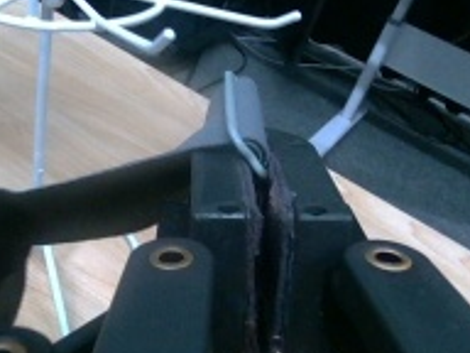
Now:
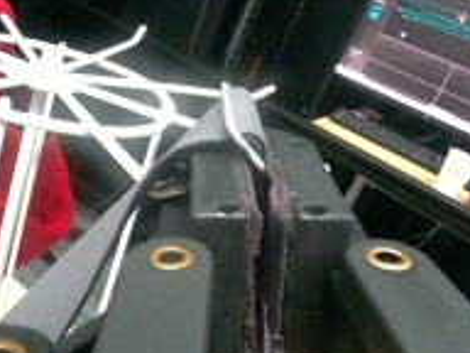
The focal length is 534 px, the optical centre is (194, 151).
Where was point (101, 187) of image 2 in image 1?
hidden
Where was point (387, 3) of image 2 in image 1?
out of view
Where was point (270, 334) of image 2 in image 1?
on the gripper
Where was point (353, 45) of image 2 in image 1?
out of view
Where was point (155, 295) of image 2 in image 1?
on the gripper
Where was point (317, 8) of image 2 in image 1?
out of view
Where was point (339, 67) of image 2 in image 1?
out of view
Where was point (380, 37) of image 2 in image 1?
out of view
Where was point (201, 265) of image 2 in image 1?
on the gripper
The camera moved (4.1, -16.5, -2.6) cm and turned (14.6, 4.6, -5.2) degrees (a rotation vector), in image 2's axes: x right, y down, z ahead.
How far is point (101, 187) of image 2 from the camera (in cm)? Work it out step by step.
Same point in image 1: hidden, so can't triangulate
Depth ≈ 179.3 cm
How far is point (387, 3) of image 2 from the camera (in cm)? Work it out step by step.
Same point in image 1: out of view, so can't triangulate
Depth ≈ 149.4 cm
